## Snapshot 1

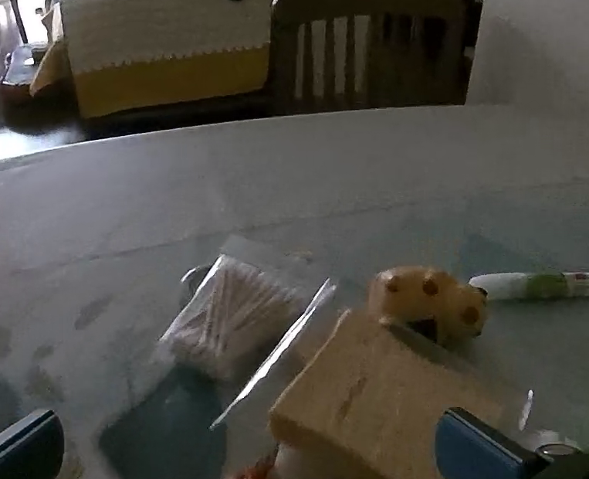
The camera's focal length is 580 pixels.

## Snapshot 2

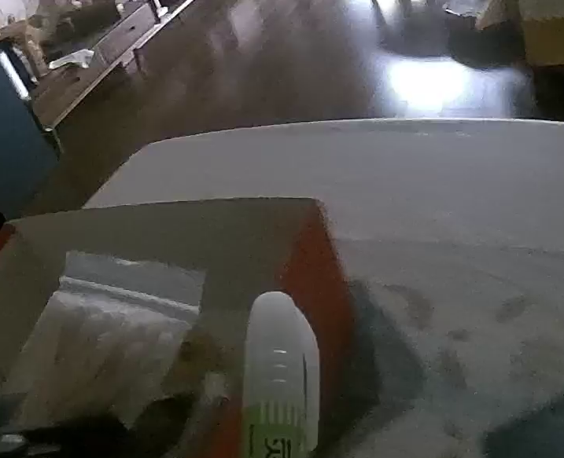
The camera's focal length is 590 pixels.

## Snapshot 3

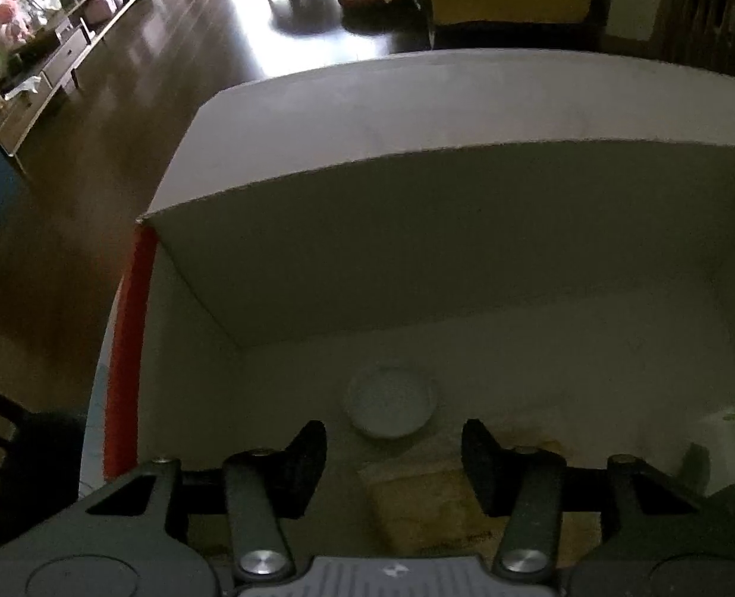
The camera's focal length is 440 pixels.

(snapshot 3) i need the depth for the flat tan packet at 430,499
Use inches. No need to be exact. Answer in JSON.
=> {"value_in": 6}
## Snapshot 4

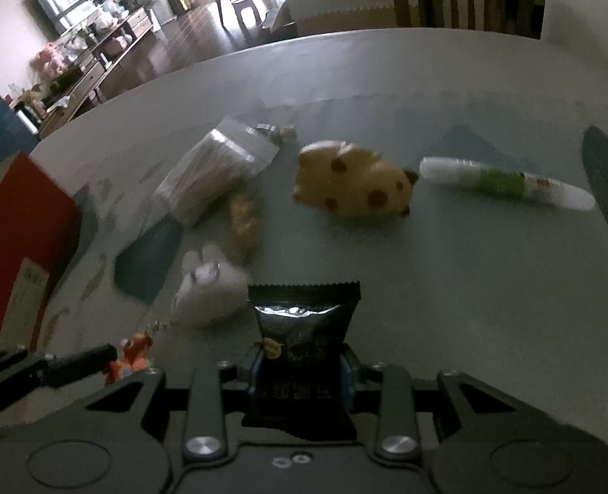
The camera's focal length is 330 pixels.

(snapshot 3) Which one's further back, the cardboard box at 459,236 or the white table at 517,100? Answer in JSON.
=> {"value": "white table"}
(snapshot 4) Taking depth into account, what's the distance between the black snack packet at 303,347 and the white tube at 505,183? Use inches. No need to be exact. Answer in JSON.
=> {"value_in": 7}
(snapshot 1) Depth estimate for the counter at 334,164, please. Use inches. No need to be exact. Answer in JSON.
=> {"value_in": 21}
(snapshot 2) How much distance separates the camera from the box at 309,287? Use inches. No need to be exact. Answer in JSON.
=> {"value_in": 13}
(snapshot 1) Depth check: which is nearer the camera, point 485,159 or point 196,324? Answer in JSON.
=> {"value": "point 196,324"}
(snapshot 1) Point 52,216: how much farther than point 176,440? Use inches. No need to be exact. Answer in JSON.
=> {"value_in": 6}
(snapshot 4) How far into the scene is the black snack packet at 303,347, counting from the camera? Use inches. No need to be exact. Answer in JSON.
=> {"value_in": 5}
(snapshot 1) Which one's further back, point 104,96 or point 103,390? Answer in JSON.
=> {"value": "point 104,96"}
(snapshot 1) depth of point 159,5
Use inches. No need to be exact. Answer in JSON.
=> {"value_in": 68}
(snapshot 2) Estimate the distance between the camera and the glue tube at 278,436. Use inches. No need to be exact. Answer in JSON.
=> {"value_in": 5}
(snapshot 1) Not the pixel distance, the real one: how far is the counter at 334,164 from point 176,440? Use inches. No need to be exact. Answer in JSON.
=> {"value_in": 12}
